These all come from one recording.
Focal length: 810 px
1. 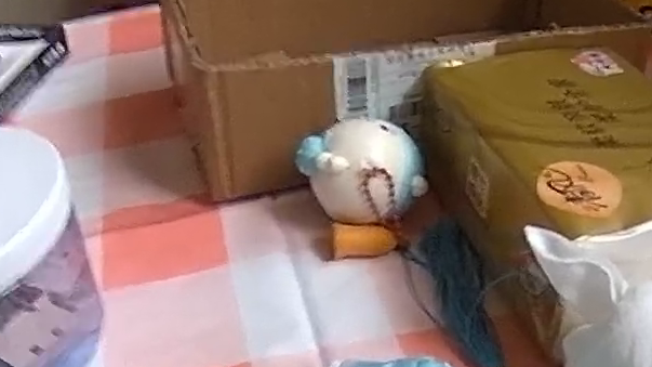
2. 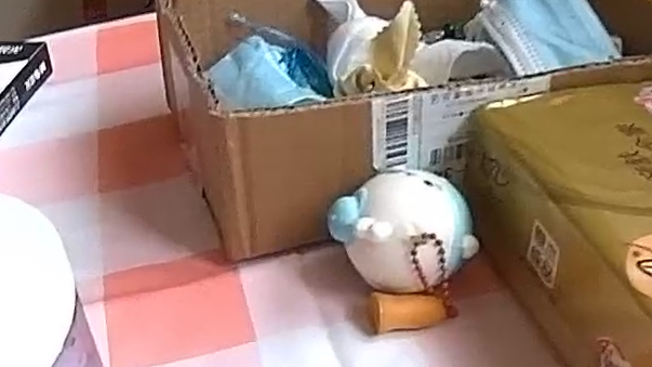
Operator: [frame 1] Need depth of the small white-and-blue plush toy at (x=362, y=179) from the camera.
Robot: 317 mm
